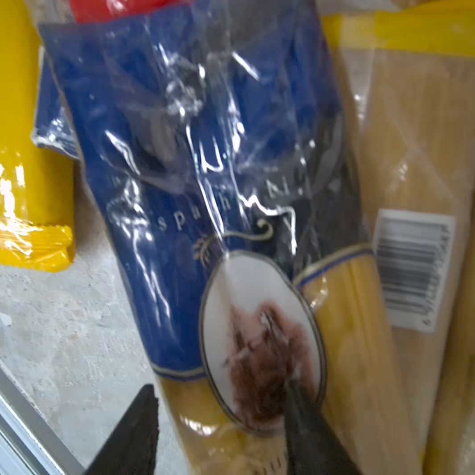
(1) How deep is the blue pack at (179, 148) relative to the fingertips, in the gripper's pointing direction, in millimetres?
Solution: 19
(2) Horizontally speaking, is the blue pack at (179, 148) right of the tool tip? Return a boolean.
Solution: false
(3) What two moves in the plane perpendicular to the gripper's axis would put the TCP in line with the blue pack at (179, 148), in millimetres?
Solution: left by 13, up by 68
